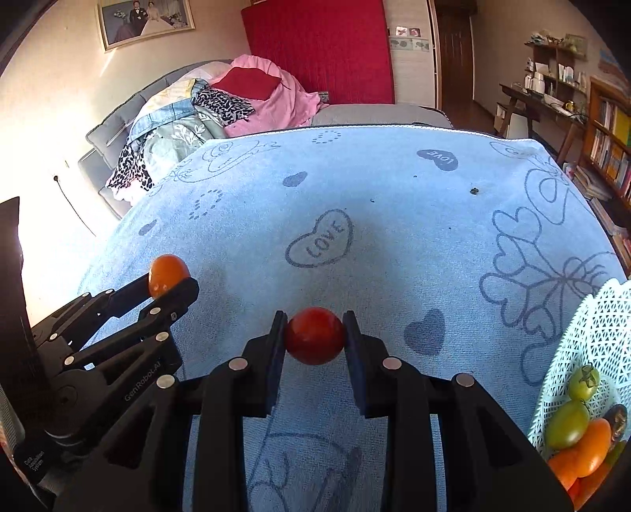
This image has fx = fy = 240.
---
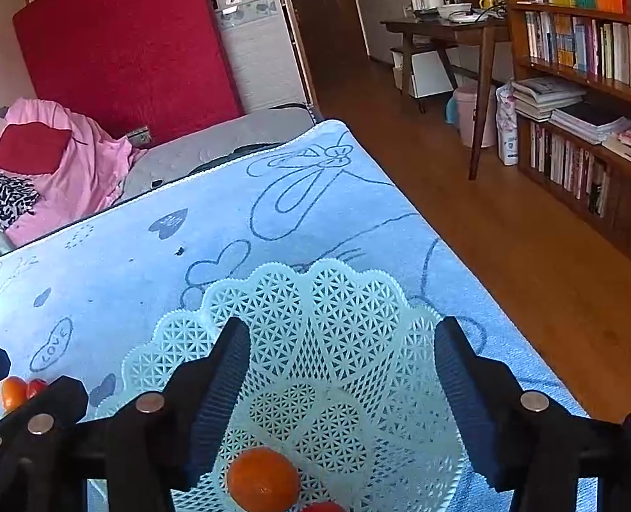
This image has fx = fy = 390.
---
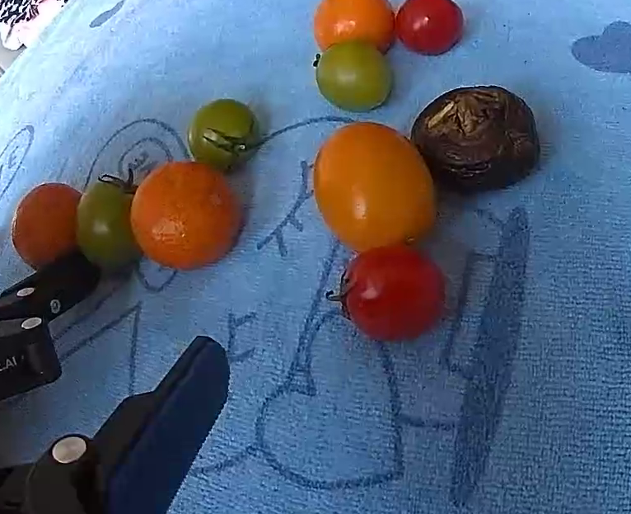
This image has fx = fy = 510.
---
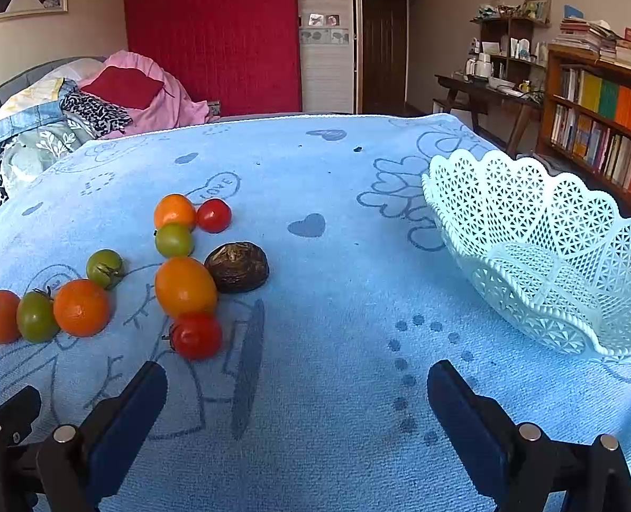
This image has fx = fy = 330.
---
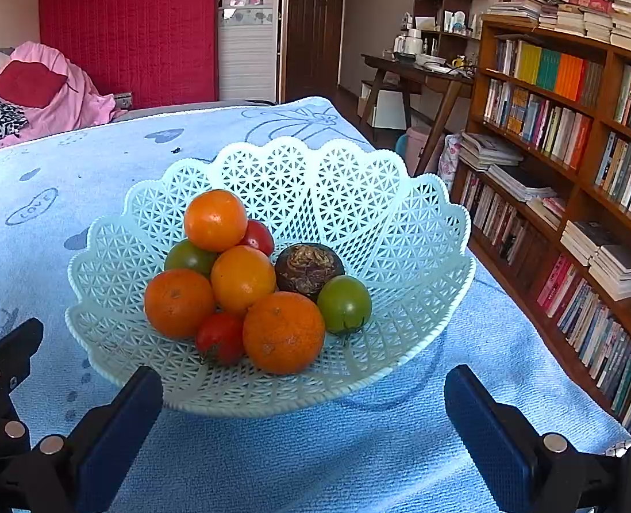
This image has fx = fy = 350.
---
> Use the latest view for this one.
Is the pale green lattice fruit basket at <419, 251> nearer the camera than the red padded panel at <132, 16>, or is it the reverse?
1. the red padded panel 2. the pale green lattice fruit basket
2
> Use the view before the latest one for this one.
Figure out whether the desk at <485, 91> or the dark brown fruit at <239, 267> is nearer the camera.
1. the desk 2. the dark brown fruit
2
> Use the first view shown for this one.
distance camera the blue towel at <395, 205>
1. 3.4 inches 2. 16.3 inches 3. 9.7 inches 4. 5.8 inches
3
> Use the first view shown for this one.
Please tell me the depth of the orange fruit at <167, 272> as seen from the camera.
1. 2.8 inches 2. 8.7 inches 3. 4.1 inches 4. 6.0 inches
4
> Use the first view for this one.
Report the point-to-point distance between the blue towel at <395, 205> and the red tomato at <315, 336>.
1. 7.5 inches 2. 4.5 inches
1
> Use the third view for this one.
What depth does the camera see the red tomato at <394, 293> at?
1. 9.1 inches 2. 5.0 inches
2
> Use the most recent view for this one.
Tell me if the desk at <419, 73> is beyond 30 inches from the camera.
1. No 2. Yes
2
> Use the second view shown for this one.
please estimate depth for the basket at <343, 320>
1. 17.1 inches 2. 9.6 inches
2
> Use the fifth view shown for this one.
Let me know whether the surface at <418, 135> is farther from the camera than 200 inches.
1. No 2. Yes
1
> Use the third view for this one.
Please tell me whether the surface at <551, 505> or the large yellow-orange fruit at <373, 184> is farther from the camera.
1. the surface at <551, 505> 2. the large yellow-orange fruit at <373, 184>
2
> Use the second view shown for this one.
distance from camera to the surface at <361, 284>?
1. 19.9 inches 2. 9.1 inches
2
